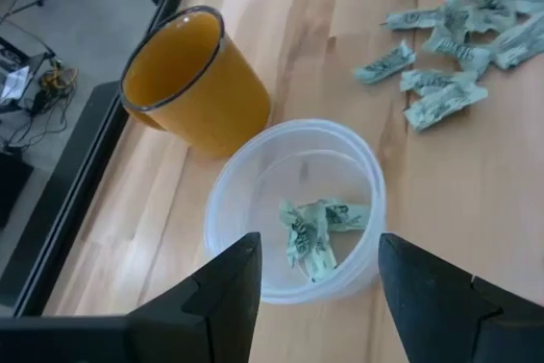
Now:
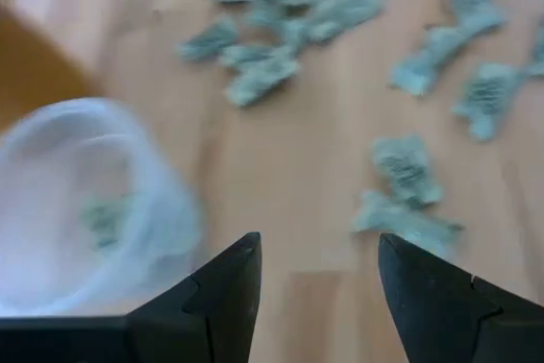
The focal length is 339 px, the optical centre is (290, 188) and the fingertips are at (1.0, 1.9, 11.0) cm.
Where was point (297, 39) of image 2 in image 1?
[481, 64]
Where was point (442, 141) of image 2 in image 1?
out of view
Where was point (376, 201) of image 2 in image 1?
out of view
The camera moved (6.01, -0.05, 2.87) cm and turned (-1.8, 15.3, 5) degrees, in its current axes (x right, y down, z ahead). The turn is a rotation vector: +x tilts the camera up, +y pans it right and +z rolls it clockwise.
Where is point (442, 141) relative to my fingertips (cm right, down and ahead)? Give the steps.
Match in image 1: out of view, so can't triangulate
Depth ≈ 20.6 cm
Right of the camera = (x − centre x) × depth / focal length = (442 − 290) × 20.6 / 339 = 9.2 cm
Down from the camera = (y − centre y) × depth / focal length = (141 − 188) × 20.6 / 339 = -2.9 cm
Offset = (right, down, depth) − fingertips = (9.2, -2.9, 20.6) − (1.0, 1.9, 11.0) = (8.2, -4.8, 9.6) cm
If I closed now, would that point be between the fingertips? no
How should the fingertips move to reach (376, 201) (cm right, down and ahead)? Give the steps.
Match in image 1: out of view, so can't triangulate
Depth ≈ 19.5 cm
Right of the camera = (x − centre x) × depth / focal length = (376 − 290) × 19.5 / 339 = 4.9 cm
Down from the camera = (y − centre y) × depth / focal length = (201 − 188) × 19.5 / 339 = 0.7 cm
Offset = (right, down, depth) − fingertips = (4.9, 0.7, 19.5) − (1.0, 1.9, 11.0) = (3.9, -1.2, 8.5) cm
If I closed now, would that point be between the fingertips? no
